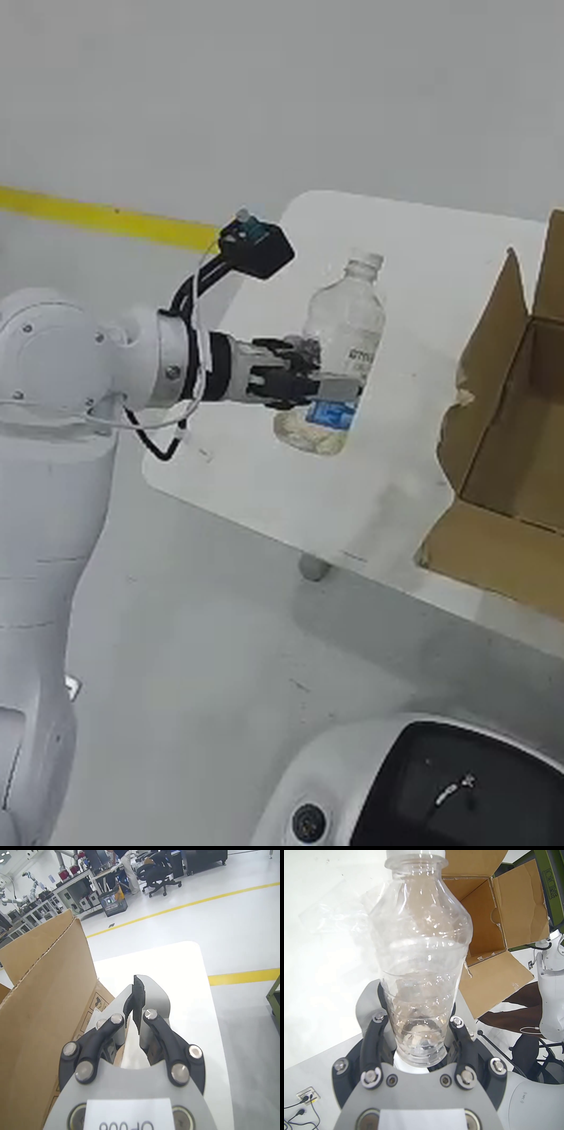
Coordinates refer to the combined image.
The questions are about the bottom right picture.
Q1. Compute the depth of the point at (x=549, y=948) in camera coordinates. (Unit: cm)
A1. It's roughly 40.6 cm from the lens.

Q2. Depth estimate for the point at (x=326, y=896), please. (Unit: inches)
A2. Its depth is about 12.8 in.

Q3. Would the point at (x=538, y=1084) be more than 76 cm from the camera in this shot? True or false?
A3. false

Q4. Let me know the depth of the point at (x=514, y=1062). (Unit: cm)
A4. 117.7 cm from the camera.

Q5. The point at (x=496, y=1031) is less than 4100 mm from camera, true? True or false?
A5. true

